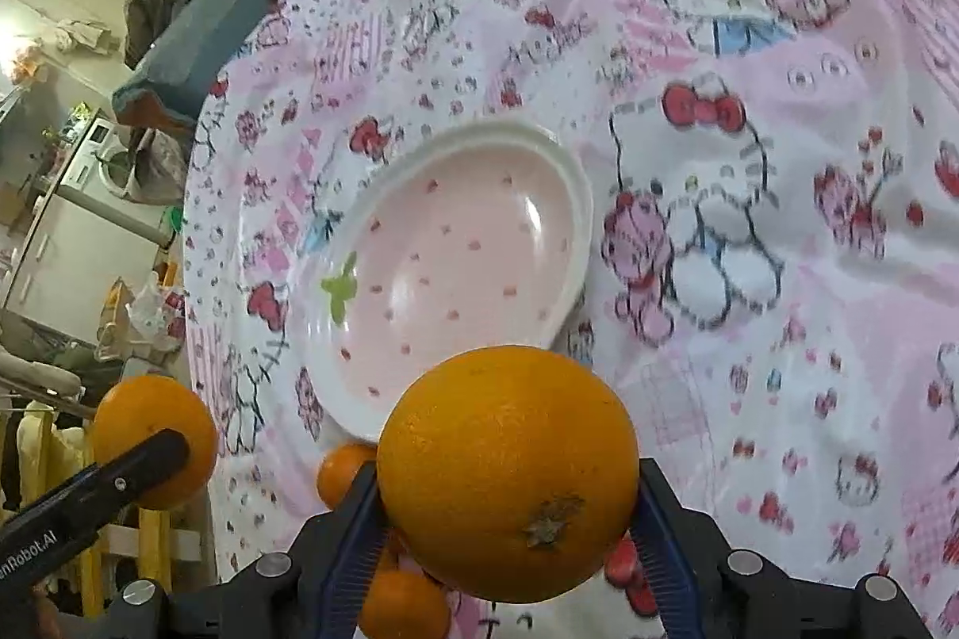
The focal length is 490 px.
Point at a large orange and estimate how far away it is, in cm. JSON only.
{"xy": [508, 456], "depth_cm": 9.2}
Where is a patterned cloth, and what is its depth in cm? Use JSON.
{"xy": [847, 73], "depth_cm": 17.5}
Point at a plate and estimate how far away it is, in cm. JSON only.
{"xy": [464, 248], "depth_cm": 28.7}
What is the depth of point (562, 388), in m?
0.101
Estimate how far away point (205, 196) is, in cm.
44.3
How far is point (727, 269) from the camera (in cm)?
19.1
